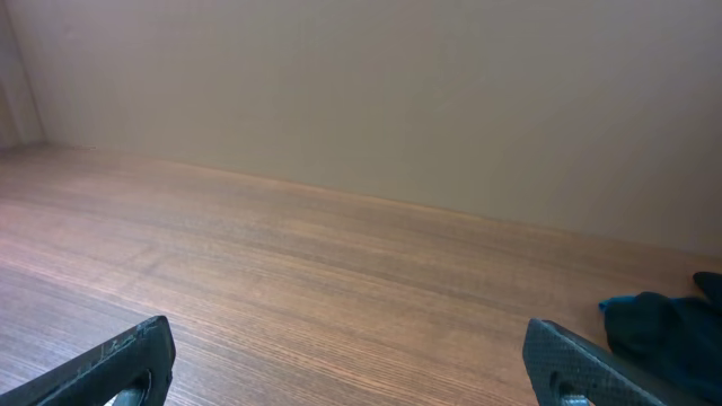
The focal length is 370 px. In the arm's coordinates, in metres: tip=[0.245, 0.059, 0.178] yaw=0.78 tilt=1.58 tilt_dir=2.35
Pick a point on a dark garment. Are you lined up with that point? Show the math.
Dark garment: at (662, 328)
Going straight down, the gripper lands: below the image
Offset right in the image ~ 0.294 m
Offset up in the image ~ 0.190 m
Image right, in the arm's axes = (cos(yaw), sin(yaw)) = (cos(0.78), sin(0.78)) = (0.711, 0.703)
Image up, in the arm's axes = (-sin(yaw), cos(yaw)) = (-0.703, 0.711)
Move = offset right * image right + offset up * image up = 0.294 * (0.711, 0.703) + 0.190 * (-0.703, 0.711) = (0.075, 0.342) m
New position = tip + move = (0.245, 0.059) + (0.075, 0.342) = (0.320, 0.401) m
Distance to move = sqrt(0.075**2 + 0.342**2) = 0.350 m
Lined up (within 0.02 m)? 0.350 >= 0.02, so no
